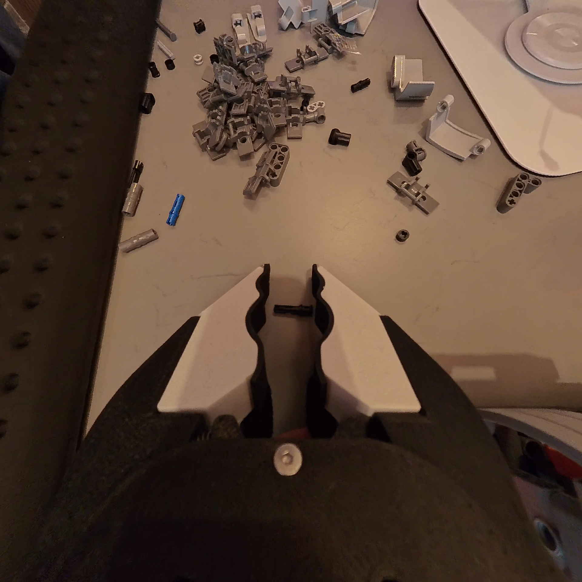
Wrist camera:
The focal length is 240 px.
Query: Of the spot at column 328, row 12 and the spot at column 534, row 105, which sits deeper in the scene? Use a full sentence.
Result: Checking the spot at column 328, row 12 against the spot at column 534, row 105, the farther from the camera turns out to be the spot at column 328, row 12.
Query: The spot at column 405, row 269 is less than 8 centimetres from camera, true? (Y/N)
Result: N
Query: What's the as-the-crow-flies distance from the spot at column 131, row 580 to the spot at column 567, row 118? Use a full sentence.
Result: As the crow flies, the spot at column 131, row 580 to the spot at column 567, row 118 is 32.6 centimetres.
Query: Give me the direct distance from the spot at column 405, row 269 to the spot at column 552, row 160. Use a full sentence.
Result: Taking depth into account, the spot at column 405, row 269 and the spot at column 552, row 160 are 13.9 centimetres apart.
Query: How far is the spot at column 328, row 12 away from the spot at column 534, row 105? Use a full sentence.
Result: The straight-line distance between the spot at column 328, row 12 and the spot at column 534, row 105 is 19.0 centimetres.
Query: From where the camera stands, is the spot at column 131, row 580 or the spot at column 567, row 252 closer? Use a full sentence.
Result: Between the spot at column 131, row 580 and the spot at column 567, row 252, the one that comes first in depth is the spot at column 131, row 580.
Query: Need depth of the spot at column 552, row 160 from the camera. Use a full sentence.
Result: The z-distance from the camera to the spot at column 552, row 160 is 17.5 centimetres.
Query: what is distance of the spot at column 567, row 118 to the camera
Use a full sentence.
Result: The spot at column 567, row 118 sits 18.5 centimetres from the camera.
